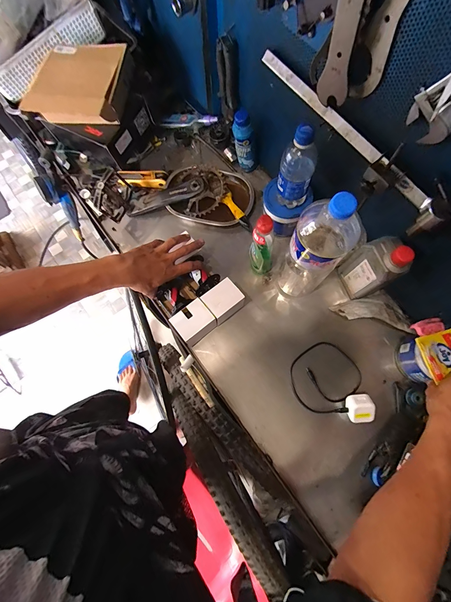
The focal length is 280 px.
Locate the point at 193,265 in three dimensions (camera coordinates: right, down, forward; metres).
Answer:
(-0.064, -0.072, 0.560)

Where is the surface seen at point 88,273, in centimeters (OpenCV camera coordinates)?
(-21.5, -4.4, 43.5)

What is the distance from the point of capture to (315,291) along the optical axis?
0.629 m

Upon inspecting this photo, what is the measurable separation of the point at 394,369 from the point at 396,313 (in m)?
0.122

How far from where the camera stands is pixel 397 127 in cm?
38.5

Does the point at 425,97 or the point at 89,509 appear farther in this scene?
the point at 425,97

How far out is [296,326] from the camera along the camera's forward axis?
24.05 inches

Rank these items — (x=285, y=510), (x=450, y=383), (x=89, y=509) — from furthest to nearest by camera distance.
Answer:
1. (x=285, y=510)
2. (x=450, y=383)
3. (x=89, y=509)

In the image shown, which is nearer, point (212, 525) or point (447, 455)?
point (447, 455)

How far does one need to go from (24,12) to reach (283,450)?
1.127 m

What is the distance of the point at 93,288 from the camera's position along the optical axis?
1.450 feet

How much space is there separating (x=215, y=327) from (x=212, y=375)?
0.102 m

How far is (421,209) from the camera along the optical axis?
402mm

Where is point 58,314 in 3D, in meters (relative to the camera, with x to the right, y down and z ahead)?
(-0.949, 0.078, 1.575)

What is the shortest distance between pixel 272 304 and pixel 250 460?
0.405m

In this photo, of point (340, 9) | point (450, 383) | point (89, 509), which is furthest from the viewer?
point (450, 383)

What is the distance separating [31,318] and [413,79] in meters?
0.602

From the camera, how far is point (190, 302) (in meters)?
0.552

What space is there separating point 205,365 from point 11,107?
822 mm

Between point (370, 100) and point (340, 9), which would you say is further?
point (370, 100)

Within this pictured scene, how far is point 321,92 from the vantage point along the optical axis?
0.415 meters

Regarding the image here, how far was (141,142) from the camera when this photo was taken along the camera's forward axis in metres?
0.715

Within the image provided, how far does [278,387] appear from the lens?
56.8 cm
